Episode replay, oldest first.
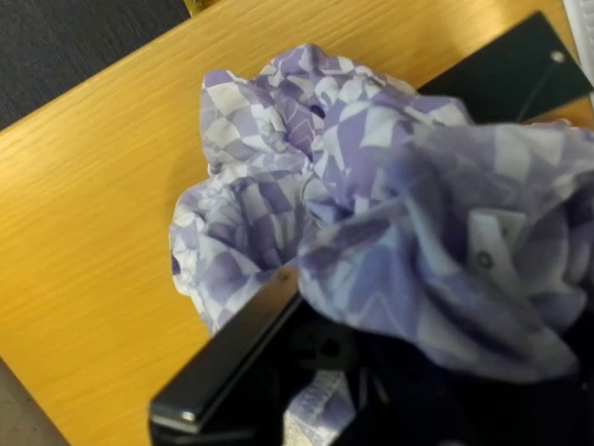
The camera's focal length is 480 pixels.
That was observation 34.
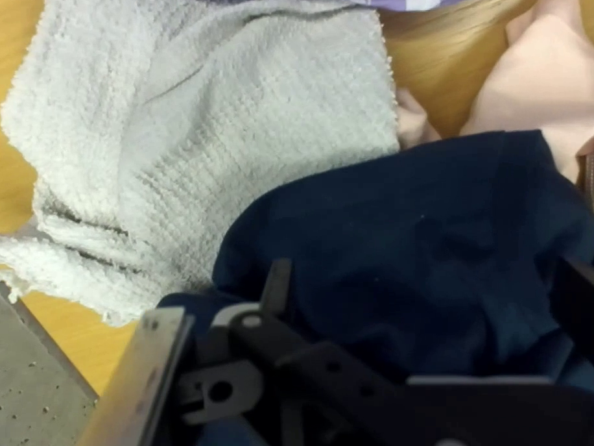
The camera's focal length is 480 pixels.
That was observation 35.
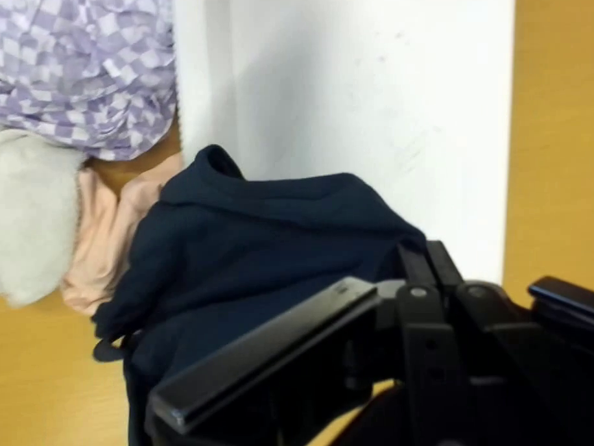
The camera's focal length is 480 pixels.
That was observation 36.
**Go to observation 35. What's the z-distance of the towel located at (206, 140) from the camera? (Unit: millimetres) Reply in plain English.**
Somewhere near 194 mm.

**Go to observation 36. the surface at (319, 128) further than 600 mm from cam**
no

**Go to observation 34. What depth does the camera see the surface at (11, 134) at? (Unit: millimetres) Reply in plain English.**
Somewhere near 292 mm.

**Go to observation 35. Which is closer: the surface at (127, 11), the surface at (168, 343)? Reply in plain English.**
I'd say the surface at (168, 343).

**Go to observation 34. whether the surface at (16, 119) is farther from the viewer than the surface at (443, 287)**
yes

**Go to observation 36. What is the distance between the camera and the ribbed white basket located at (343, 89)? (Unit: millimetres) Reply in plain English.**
I'd estimate 362 mm.

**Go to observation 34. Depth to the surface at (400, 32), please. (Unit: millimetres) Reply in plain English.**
253 mm from the camera.

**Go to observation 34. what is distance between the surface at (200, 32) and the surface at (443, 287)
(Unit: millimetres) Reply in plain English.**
That's roughly 223 mm.

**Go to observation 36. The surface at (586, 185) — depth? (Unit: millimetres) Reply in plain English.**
It's 560 mm away.

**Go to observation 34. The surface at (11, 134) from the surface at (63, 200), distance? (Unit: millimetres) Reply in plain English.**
Approximately 46 mm.

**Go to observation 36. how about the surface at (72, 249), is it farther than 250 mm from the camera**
yes

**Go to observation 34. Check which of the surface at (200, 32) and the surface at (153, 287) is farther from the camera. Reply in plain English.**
The more distant is the surface at (153, 287).

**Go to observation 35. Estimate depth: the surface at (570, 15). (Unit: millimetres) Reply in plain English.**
200 mm, roughly.

